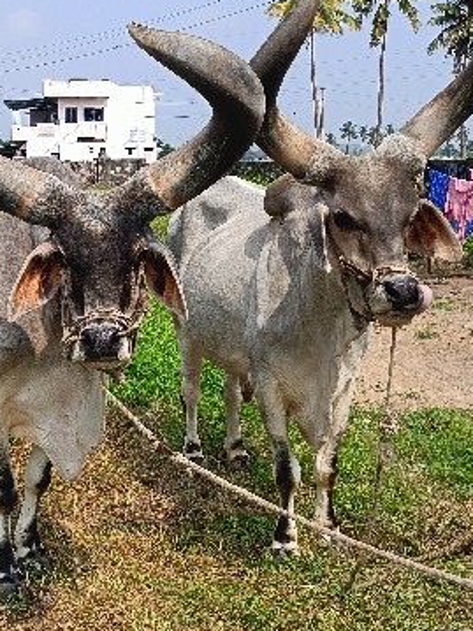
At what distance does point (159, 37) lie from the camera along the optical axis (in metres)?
4.29

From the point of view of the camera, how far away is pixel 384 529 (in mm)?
6411

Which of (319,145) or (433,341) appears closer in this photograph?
(319,145)

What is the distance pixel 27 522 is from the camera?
5.61 metres

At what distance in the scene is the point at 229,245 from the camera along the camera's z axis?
7.07 metres

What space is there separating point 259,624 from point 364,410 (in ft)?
15.2

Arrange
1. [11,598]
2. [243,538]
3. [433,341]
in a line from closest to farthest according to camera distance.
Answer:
[11,598] < [243,538] < [433,341]

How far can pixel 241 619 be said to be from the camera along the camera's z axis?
203 inches

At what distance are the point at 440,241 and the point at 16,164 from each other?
2189 millimetres

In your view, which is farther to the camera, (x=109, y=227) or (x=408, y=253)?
(x=408, y=253)

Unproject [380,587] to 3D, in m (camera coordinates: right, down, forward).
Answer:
(0.78, 1.49, 5.52)

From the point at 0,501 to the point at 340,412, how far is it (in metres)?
2.06

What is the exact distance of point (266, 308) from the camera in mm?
6006

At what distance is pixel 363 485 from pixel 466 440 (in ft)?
5.38

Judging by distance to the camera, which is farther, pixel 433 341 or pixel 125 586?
pixel 433 341

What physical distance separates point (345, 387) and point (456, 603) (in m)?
1.35

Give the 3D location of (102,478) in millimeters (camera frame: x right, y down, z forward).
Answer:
(-979, 1200, 7281)

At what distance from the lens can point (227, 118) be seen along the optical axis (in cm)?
456

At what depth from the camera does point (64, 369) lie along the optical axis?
5054 mm

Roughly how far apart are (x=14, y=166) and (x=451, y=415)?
226 inches

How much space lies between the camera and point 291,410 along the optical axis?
626 centimetres

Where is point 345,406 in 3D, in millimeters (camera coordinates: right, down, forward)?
(642, 546, 6047)

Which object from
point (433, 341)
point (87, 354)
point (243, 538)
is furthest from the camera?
point (433, 341)
